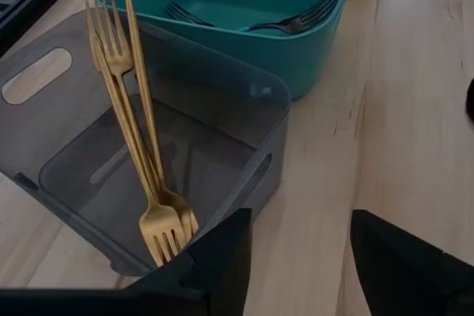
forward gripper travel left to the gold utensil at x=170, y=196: 0.098 m
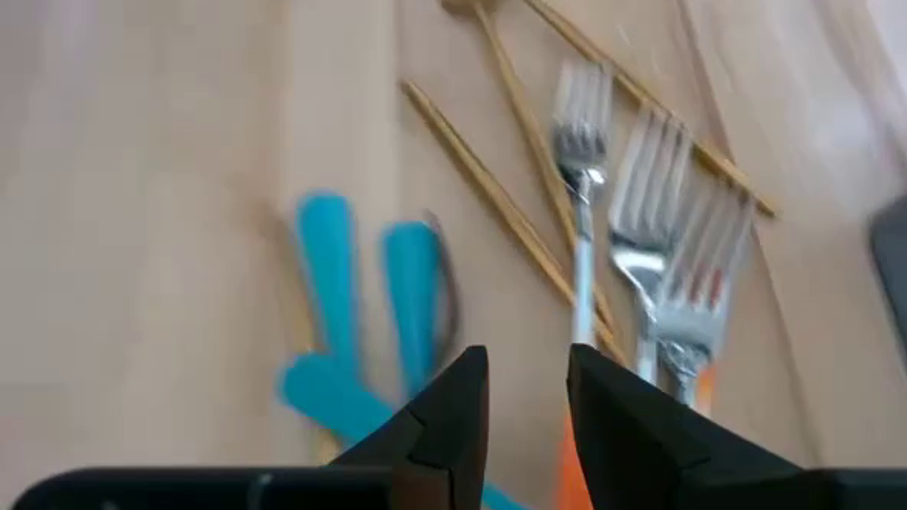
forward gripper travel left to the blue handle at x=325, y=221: 0.083 m
